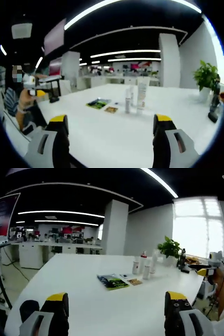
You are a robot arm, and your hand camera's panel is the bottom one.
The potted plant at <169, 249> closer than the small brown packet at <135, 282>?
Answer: no
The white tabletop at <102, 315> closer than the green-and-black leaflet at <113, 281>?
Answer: yes
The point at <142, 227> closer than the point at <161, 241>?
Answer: no
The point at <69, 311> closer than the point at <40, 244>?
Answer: yes
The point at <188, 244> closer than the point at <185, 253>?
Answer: no
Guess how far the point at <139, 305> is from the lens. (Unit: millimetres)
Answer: 247
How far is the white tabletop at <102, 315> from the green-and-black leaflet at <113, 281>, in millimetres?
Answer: 225
